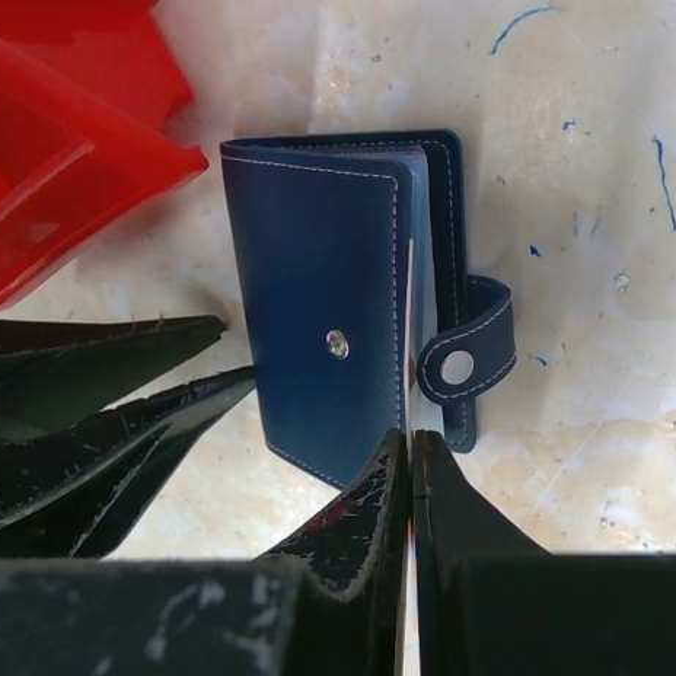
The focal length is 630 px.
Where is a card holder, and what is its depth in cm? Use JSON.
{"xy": [322, 200], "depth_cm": 15.3}
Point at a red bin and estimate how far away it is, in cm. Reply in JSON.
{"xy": [2, 146], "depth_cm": 23.3}
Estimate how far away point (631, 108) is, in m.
0.16
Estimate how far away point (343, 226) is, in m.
0.15
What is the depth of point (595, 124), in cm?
16.2
